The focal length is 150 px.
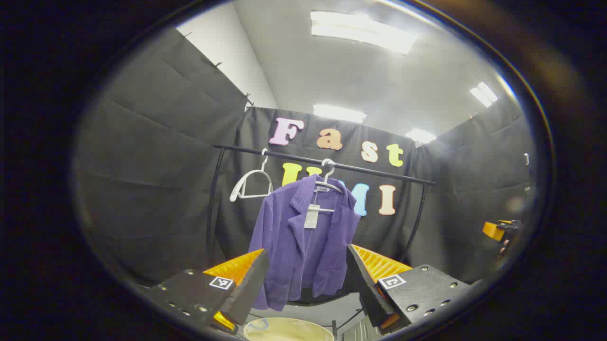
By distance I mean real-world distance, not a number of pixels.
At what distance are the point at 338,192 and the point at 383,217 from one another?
0.917 metres

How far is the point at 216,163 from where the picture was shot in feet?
3.650

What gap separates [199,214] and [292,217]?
925 mm

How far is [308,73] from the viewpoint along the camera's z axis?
221.4cm

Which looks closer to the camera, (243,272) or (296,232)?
(243,272)

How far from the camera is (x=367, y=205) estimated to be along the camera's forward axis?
1187mm

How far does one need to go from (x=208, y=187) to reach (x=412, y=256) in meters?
1.722

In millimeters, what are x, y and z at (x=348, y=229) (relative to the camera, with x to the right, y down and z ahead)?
(160, 232, 492)

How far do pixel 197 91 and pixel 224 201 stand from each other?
1034 mm

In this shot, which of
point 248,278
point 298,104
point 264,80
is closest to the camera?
point 248,278

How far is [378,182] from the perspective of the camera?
1261 millimetres

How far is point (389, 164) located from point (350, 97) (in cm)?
221.3

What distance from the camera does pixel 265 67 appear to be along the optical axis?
2.122 metres

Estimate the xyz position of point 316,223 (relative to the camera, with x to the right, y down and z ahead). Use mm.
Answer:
(40, 193, 485)

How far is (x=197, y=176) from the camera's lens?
918mm

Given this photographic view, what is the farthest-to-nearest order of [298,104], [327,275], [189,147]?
[298,104]
[189,147]
[327,275]

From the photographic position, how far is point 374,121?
11.008ft

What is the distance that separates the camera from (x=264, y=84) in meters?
2.372

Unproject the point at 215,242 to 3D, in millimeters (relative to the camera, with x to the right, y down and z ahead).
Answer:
(-719, 635, 945)

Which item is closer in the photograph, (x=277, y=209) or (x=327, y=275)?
(x=277, y=209)

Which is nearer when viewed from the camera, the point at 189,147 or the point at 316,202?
the point at 316,202

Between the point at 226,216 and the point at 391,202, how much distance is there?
143.3cm

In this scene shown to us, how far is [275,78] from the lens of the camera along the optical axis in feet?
8.032
